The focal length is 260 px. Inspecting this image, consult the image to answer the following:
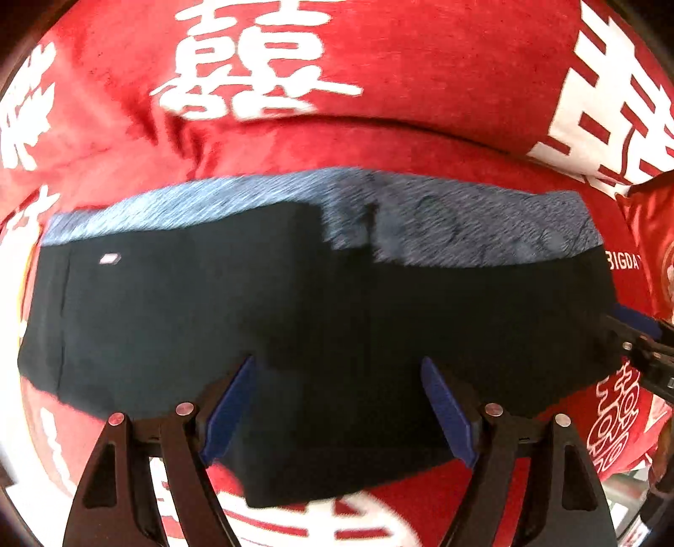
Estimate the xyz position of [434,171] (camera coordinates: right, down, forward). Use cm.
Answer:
(8.3, -10.2, 20.5)

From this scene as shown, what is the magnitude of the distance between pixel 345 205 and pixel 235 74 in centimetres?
13.5

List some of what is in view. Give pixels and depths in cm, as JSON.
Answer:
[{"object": "pants", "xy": [295, 316], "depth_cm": 14.3}]

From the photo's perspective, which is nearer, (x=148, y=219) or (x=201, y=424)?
(x=201, y=424)

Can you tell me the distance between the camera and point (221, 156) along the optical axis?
0.685 ft

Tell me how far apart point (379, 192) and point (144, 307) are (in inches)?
7.11

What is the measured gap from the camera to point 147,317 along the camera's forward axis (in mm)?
141

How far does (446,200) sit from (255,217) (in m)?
0.133

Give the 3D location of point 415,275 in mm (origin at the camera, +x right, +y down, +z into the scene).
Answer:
(45, -7, 153)

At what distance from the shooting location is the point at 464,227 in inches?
6.41

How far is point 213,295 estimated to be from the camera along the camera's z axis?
0.147 meters

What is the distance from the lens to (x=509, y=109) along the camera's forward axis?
0.143 metres

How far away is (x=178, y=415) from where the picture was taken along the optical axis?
6.6 cm

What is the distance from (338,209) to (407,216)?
0.045m

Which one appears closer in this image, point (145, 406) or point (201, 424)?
point (201, 424)

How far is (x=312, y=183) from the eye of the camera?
6.74 inches

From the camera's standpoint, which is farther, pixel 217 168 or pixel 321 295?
pixel 217 168

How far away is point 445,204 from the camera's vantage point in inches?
6.54
